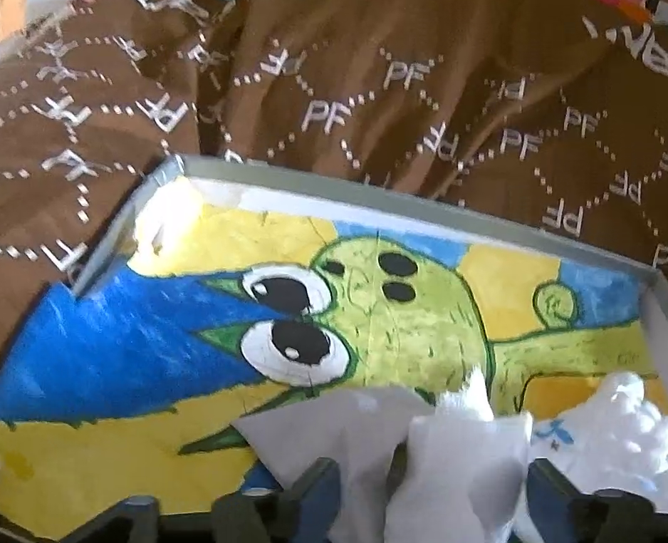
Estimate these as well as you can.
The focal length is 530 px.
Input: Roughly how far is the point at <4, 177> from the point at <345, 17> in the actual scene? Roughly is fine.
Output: Roughly 311 mm
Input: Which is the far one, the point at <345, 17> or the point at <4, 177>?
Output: The point at <345, 17>
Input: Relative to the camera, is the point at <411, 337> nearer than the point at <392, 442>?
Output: Nope
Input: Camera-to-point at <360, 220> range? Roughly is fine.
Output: Roughly 341 mm
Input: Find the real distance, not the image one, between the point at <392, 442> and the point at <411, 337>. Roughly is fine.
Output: Roughly 98 mm
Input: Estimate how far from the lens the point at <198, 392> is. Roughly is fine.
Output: Roughly 234 mm
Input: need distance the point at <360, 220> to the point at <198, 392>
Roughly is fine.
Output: Roughly 159 mm
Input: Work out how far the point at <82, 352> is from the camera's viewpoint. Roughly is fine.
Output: Roughly 215 mm
